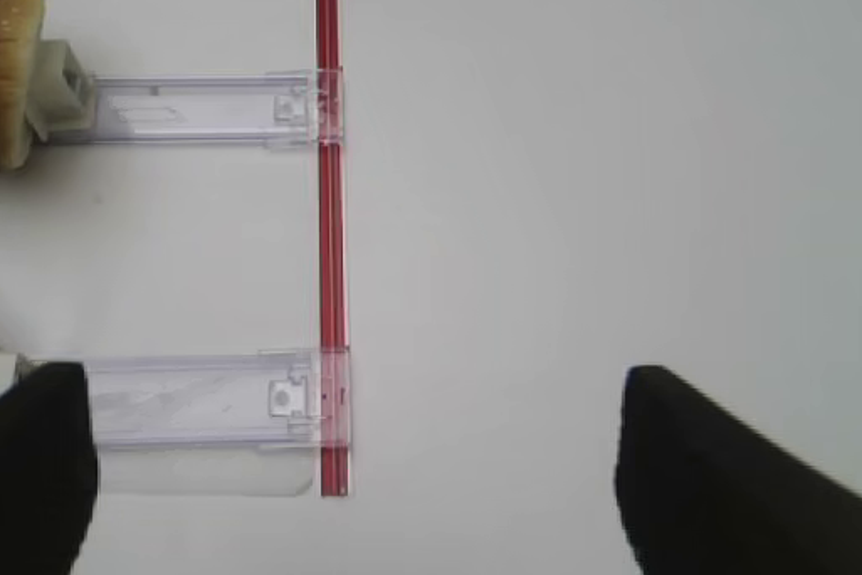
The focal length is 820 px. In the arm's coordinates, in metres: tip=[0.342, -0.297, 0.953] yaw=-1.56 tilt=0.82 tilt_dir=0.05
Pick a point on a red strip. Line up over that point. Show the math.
Red strip: pixel (331, 226)
Where the gripper would land: (368, 528)
Offset right in the image ≈ -0.016 m
Offset up in the image ≈ 0.122 m
Image right, in the arm's axes = (cos(yaw), sin(yaw)) = (cos(-1.56), sin(-1.56)) = (0.011, -1.000)
Image up, in the arm's axes = (-sin(yaw), cos(yaw)) = (1.000, 0.011)
Move = offset right × image right + offset up × image up = -0.016 × (0.011, -1.000) + 0.122 × (1.000, 0.011) = (0.122, 0.017) m
Target = tip + move = (0.342, -0.297) + (0.122, 0.017) = (0.464, -0.280) m
Length of the move = √(0.122² + 0.017²) = 0.123 m
Lined up already (within 0.02 m)? 0.123 ≥ 0.02, so no
